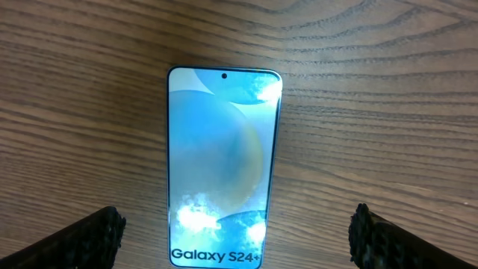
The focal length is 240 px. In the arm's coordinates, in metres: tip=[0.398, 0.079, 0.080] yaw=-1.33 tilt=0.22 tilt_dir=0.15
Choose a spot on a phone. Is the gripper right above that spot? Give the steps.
Phone: at (222, 98)
Spot straight below the gripper: (236, 157)
Offset right in the image ≈ -0.008 m
Offset up in the image ≈ 0.041 m
Image right, in the arm's axes = (cos(yaw), sin(yaw)) = (cos(-1.33), sin(-1.33)) = (0.238, -0.971)
Image up, in the arm's axes = (-sin(yaw), cos(yaw)) = (0.971, 0.238)
Move = offset right * image right + offset up * image up = -0.008 * (0.238, -0.971) + 0.041 * (0.971, 0.238) = (0.038, 0.018) m
Goal = tip + move = (0.398, 0.079) + (0.038, 0.018) = (0.436, 0.097) m
Distance to move = sqrt(0.038^2 + 0.018^2) = 0.042 m
Lined up (within 0.02 m)? 0.042 >= 0.02, so no
